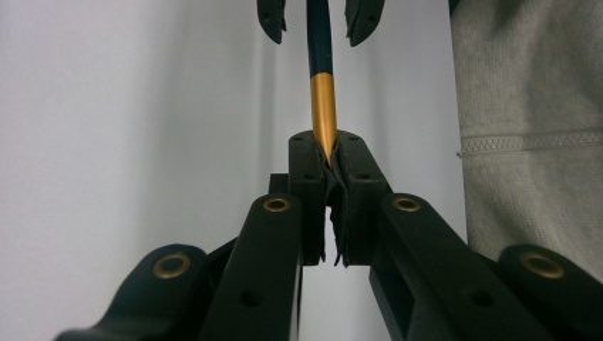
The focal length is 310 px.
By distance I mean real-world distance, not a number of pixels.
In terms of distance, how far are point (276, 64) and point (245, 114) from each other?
0.036 meters

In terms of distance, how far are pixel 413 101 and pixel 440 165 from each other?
0.041 meters

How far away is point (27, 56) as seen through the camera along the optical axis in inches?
7.20

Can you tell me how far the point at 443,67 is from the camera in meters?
0.186

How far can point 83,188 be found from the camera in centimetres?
17.0

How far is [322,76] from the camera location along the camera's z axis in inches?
3.98

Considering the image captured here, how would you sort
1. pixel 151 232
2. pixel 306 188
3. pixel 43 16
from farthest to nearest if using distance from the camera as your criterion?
pixel 43 16 > pixel 151 232 > pixel 306 188

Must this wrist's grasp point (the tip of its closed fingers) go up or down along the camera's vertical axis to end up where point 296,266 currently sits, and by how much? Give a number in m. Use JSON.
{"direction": "down", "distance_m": 0.023}

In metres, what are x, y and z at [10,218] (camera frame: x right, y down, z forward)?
(-0.158, 0.026, 0.166)

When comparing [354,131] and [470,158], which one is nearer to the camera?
[354,131]

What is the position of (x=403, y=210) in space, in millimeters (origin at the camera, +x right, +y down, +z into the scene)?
(24, 10, 74)

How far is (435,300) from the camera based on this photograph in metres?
0.052

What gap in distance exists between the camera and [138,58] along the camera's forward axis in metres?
0.184

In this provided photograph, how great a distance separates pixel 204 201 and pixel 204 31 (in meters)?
0.103

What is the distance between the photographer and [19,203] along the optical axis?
16.8 centimetres

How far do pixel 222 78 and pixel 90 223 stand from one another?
4.28 inches

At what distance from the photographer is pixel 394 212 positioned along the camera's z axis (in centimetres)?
7.4

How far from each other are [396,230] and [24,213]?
0.650 feet

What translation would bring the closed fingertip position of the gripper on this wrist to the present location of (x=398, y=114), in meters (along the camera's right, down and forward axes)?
(0.052, -0.028, 0.072)

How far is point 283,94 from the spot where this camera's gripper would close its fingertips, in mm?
85

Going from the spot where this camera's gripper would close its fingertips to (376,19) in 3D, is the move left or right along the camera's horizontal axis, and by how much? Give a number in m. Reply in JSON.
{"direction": "right", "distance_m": 0.022}

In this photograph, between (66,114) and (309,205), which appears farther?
(66,114)

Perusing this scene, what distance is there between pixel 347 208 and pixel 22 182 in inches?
7.41

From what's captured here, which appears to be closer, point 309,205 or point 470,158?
point 309,205

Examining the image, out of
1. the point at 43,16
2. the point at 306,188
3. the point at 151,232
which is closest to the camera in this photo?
the point at 306,188

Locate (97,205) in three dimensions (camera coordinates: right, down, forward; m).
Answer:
(-0.112, 0.019, 0.168)

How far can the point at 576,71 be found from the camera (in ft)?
0.606
